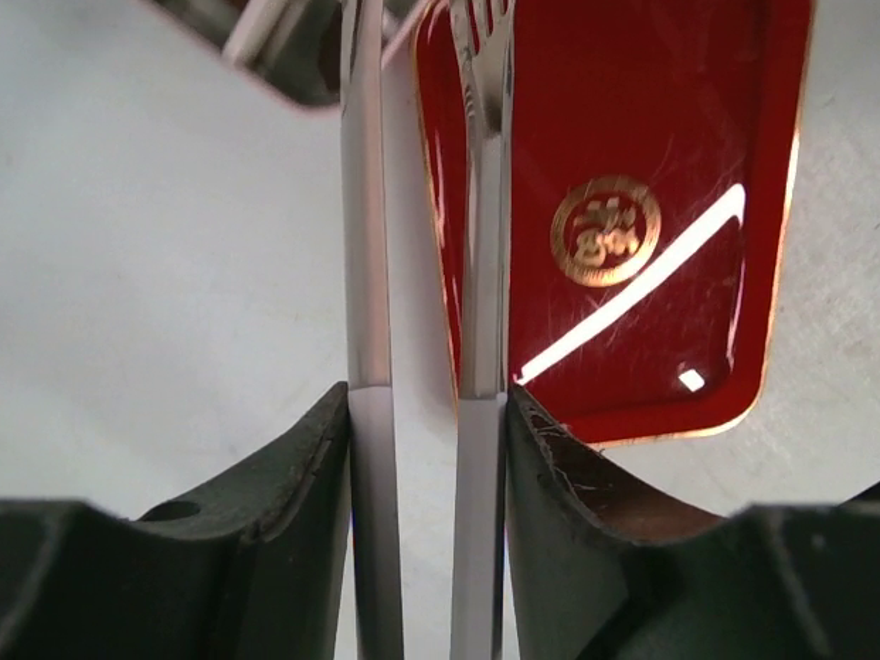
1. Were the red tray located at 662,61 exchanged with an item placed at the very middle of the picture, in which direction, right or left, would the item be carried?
Right.
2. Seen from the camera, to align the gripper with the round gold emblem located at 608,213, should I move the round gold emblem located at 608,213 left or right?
Left.
